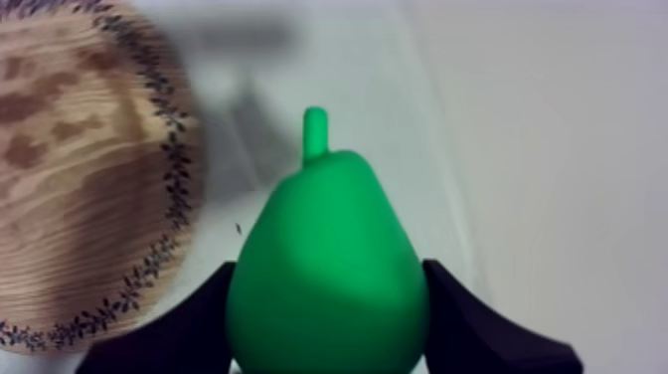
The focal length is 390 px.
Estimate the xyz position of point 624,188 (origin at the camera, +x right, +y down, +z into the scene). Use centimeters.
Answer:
(25.3, 0.0, 28.3)

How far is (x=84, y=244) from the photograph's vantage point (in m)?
0.253

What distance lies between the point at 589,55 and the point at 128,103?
0.374m

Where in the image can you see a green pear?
[328,280]

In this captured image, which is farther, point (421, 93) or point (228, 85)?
point (421, 93)

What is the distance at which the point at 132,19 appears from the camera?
24.8cm

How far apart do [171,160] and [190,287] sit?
0.108 m

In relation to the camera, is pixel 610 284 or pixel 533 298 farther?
pixel 533 298

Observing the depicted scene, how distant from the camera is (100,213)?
0.258 metres

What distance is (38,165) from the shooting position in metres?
0.230

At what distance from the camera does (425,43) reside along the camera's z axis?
0.379 meters

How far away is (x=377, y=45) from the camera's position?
0.361 meters

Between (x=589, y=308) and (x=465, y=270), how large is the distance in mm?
164

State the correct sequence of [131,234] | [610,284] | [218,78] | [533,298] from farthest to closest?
[533,298] > [610,284] > [218,78] > [131,234]

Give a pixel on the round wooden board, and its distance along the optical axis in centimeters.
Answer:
[90, 169], 25.2 centimeters

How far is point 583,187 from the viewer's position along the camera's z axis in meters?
0.318

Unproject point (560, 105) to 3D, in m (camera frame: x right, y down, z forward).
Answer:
(0.193, -0.074, 0.304)

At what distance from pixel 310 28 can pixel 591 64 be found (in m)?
0.249

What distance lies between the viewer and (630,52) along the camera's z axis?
23.2 cm
